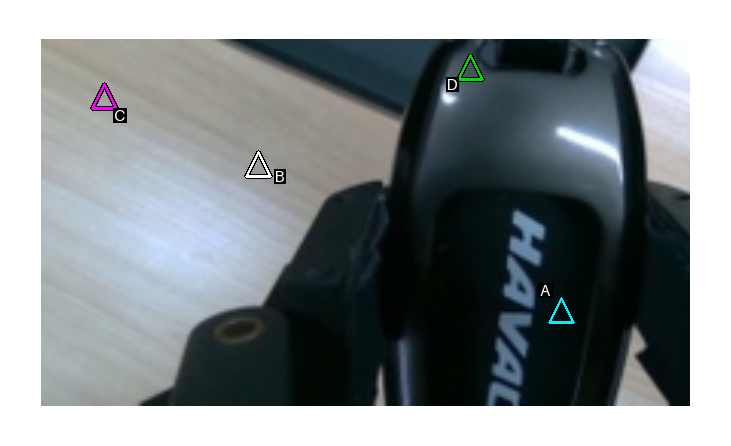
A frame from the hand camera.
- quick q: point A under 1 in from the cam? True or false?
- false
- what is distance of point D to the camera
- Point D has a depth from the camera of 3.3 in.
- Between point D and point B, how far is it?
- The distance separating point B and point D is roughly 11.1 in.
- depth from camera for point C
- Judging by eye, point C is 14.5 in from the camera.
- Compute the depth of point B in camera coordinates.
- Point B lies at roughly 14.0 in from the camera.
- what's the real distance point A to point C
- Straight-line distance, point A to point C: 13.6 in.
